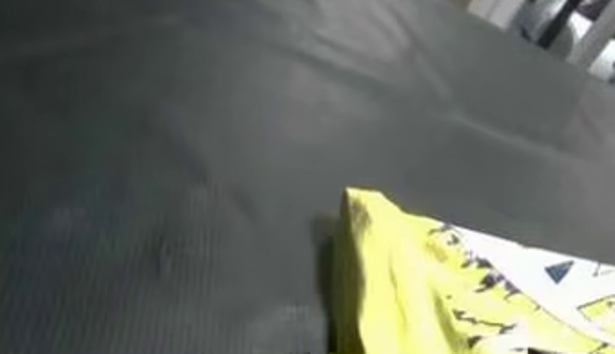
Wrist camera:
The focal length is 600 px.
Q1. What's the depth to point (220,133)? Measure in inches. Return JSON.
A1. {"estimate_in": 11.5}

Q2. What's the depth of point (434,253) in this frame? Measure in inches. Return JSON.
A2. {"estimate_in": 10.8}

Q3. dist point (546,133) to point (136,69)? Measure in inches. Return JSON.
A3. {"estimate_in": 11.3}

Q4. How far is point (175,117) from where the picture was taken? Measure in inches. Return JSON.
A4. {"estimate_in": 11.4}

Q5. What's the camera depth reading for point (191,285)? Measure in inches. Return JSON.
A5. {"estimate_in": 9.0}

Q6. Quick one: depth of point (546,133)? Measure in inches. Return JSON.
A6. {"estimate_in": 16.8}

